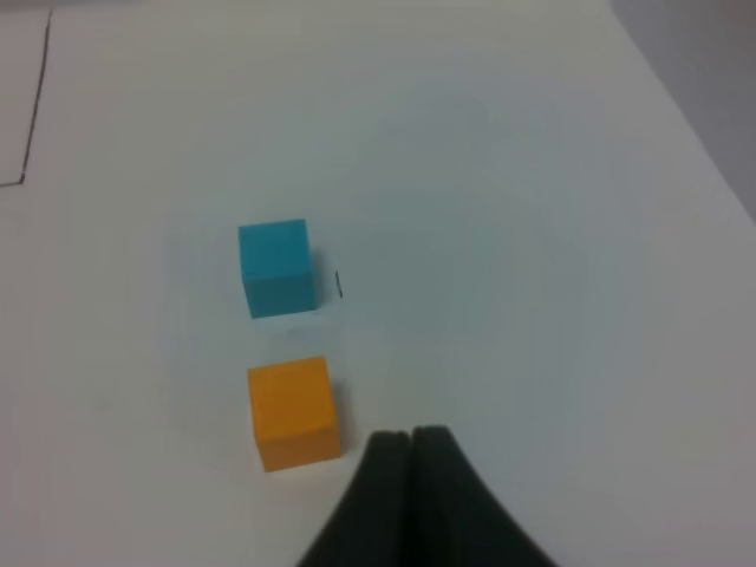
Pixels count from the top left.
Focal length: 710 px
The orange cube at (295, 422) lies ahead of the gripper tips, along the gripper axis, by 7.7 inches.
The forward offset of the blue cube at (274, 248) from the gripper's fingertips along the gripper's axis is 11.4 inches.
For alignment with the orange cube at (295, 422), the direction of travel is left.
Relative to my fingers, the blue cube at (274, 248) is on my left.
